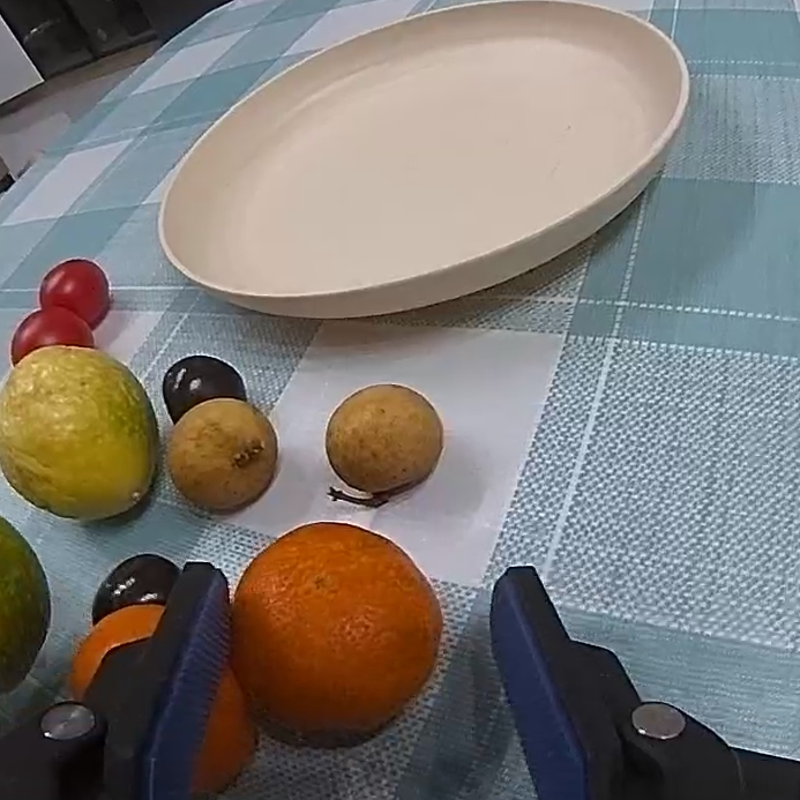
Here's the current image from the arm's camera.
> If the screen darkens row by row starting at the top, which of the dark fruit at (197, 379) or the large orange at (338, 618) goes dark first?
The dark fruit
> If the lens is focused on the small brown fruit at (223, 446), should I tell the photographer to turn the focus farther or nearer to sharpen the large orange at (338, 618)?
Nearer
> Would shifting the large orange at (338, 618) to the right, in the camera's view, reduce its clearance from the dark fruit at (197, 379)?
No
> From the camera's view, the space between the dark fruit at (197, 379) and the large orange at (338, 618) lies on which side of the dark fruit at (197, 379), left or right?
Right
> Which image half, left or right, should the arm drop a lid in so it is on the other side from the small brown fruit at (223, 446)?
Right
> Because of the small brown fruit at (223, 446), which side of the frame is the risky lane, right or left?
Left
